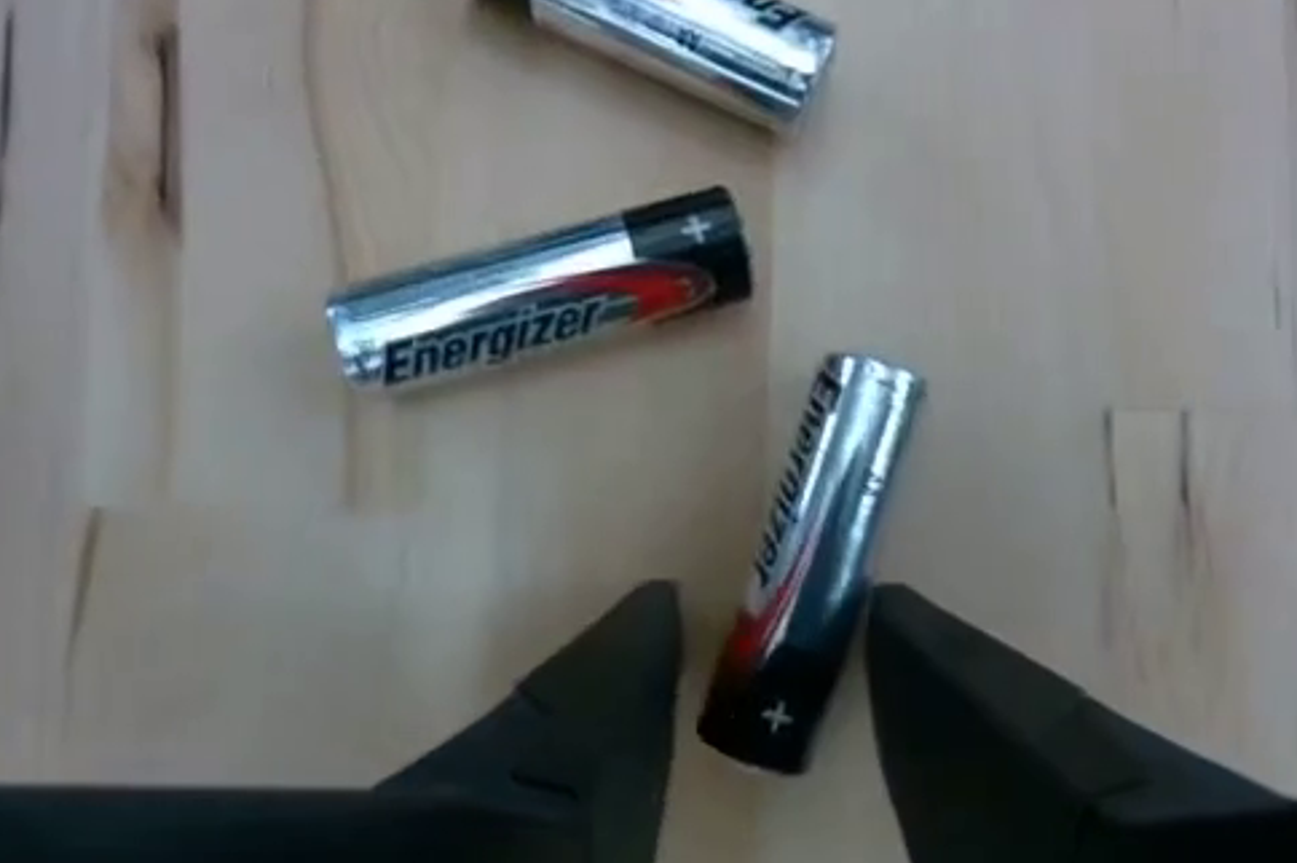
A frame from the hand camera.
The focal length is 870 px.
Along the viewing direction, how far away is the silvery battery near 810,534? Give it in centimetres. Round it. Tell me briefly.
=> The range from the camera to the silvery battery near 810,534 is 10 centimetres.
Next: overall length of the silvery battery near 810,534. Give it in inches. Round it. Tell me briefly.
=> The true length of the silvery battery near 810,534, not its pixel size, is 2 inches.
